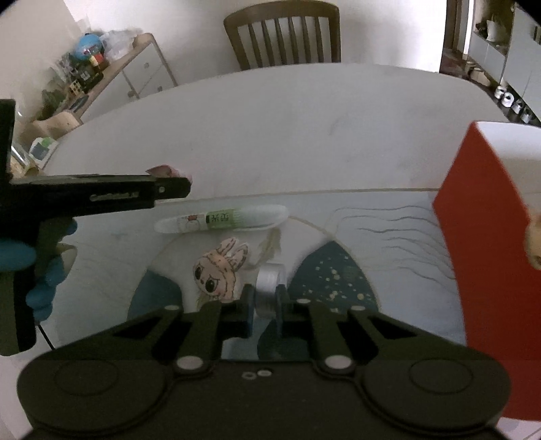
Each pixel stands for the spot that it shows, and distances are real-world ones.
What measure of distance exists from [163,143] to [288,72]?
0.230 m

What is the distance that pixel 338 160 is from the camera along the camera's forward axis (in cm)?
25.0

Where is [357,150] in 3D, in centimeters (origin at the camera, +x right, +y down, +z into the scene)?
(10.0, -9.0, 25.2)

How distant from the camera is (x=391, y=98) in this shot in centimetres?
28.3

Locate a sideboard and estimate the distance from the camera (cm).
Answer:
(135, 71), 69.8 cm

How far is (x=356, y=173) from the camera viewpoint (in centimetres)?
23.9

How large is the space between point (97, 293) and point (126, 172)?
0.601 ft

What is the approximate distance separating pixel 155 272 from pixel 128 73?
82.9cm

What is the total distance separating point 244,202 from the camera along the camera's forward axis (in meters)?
0.250

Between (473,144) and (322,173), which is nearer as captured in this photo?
(473,144)

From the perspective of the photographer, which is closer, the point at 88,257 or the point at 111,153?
the point at 88,257

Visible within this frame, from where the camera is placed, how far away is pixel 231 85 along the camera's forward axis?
369 mm

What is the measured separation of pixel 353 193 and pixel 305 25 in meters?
0.870

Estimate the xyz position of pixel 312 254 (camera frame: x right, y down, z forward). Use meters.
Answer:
(0.040, 0.018, 0.210)

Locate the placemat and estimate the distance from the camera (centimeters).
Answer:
(389,257), 19.3 centimeters

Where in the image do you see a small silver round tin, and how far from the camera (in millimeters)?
[269, 288], 130 millimeters

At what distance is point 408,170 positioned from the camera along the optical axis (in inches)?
8.96

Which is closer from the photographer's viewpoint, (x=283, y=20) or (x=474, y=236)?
(x=474, y=236)

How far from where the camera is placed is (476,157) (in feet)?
0.397

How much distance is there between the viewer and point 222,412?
0.133ft

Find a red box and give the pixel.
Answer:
[490, 257]
